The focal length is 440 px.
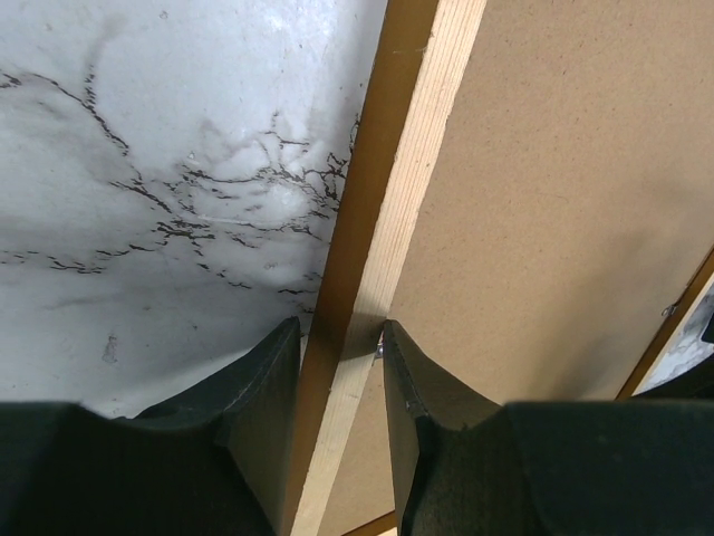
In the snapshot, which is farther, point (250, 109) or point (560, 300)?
point (560, 300)

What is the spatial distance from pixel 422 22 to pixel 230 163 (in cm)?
5.9

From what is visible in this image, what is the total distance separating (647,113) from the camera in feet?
0.630

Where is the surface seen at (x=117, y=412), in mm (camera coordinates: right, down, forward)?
(-74, 42, 132)

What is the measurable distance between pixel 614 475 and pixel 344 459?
0.581 ft

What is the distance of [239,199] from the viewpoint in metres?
0.119

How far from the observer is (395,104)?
0.115m

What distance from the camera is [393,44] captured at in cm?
11.4

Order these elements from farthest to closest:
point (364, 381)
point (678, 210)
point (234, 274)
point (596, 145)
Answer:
1. point (678, 210)
2. point (596, 145)
3. point (364, 381)
4. point (234, 274)

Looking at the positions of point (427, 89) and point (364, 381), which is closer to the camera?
point (427, 89)

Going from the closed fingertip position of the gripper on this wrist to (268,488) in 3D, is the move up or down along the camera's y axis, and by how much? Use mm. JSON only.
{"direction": "down", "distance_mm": 31}

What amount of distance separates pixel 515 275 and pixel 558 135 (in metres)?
0.062

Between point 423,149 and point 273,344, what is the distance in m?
0.067

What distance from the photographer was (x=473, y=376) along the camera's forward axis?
0.223 m

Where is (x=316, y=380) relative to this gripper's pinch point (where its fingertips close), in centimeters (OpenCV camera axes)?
(-0.9, 1.9, 0.6)

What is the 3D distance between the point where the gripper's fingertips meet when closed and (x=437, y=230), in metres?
0.049

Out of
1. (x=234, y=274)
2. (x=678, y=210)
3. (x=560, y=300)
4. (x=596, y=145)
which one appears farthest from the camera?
(x=678, y=210)

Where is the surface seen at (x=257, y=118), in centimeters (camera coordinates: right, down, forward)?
(-2.6, -3.9, 11.1)

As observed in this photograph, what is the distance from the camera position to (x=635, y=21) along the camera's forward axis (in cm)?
16.0

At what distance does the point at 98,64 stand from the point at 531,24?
4.82 inches

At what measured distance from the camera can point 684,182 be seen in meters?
0.245

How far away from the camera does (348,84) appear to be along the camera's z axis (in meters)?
0.119

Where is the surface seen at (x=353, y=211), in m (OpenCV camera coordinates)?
(-0.002, -0.019, 0.132)

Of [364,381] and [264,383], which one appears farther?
[364,381]

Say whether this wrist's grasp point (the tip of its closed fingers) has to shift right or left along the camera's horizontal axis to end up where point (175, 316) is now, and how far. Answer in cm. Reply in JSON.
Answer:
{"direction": "left", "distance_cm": 4.7}

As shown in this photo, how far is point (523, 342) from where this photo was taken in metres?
0.235

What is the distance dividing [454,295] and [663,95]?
0.429 feet
